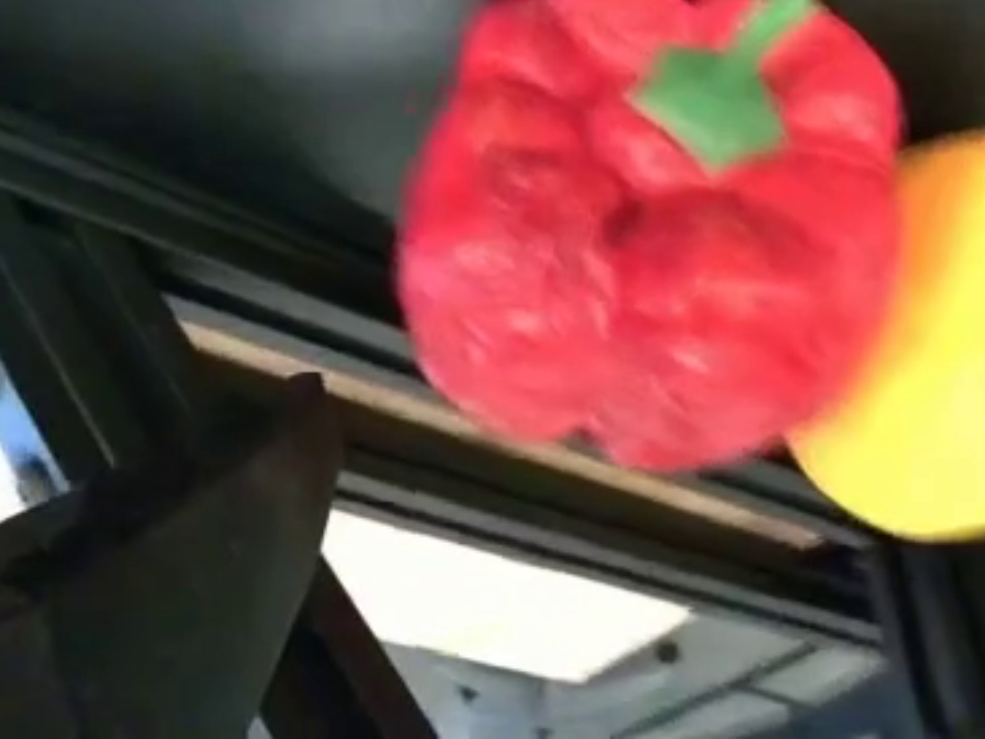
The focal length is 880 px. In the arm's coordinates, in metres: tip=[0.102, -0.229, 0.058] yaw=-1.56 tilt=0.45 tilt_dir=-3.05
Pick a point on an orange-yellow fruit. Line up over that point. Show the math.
Orange-yellow fruit: at (980, 351)
Where the gripper would land: (675, 407)
Gap right in the picture ≈ 0.050 m
Gap up in the picture ≈ -0.014 m, ignoring height (the point only appears above the landing spot because of the viewpoint)
Picture right, in the arm's axes = (cos(yaw), sin(yaw)) = (cos(-1.56), sin(-1.56)) = (0.011, -1.000)
Picture up, in the arm's axes = (-sin(yaw), cos(yaw)) = (1.000, 0.011)
Move = gap right × picture right + gap up × picture up = 0.050 × (0.011, -1.000) + (-0.014) × (1.000, 0.011) = (-0.013, -0.050) m
Goal = tip + move = (0.102, -0.229) + (-0.013, -0.050) = (0.089, -0.279) m
Length of the move = √((-0.013)² + (-0.050)²) = 0.052 m
Lined up already (within 0.02 m)? 0.052 ≥ 0.02, so no
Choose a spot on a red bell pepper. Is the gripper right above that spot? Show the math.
Red bell pepper: at (643, 211)
Where the gripper would land: (675, 407)
Gap right in the picture ≈ -0.004 m
Gap up in the picture ≈ 0.017 m
Picture right, in the arm's axes = (cos(yaw), sin(yaw)) = (cos(-1.56), sin(-1.56)) = (0.011, -1.000)
Picture up, in the arm's axes = (-sin(yaw), cos(yaw)) = (1.000, 0.011)
Move = gap right × picture right + gap up × picture up = -0.004 × (0.011, -1.000) + 0.017 × (1.000, 0.011) = (0.017, 0.004) m
Goal = tip + move = (0.102, -0.229) + (0.017, 0.004) = (0.119, -0.225) m
Length of the move = √(0.017² + 0.004²) = 0.017 m
Lined up (within 0.02 m)? 0.017 < 0.02, so yes
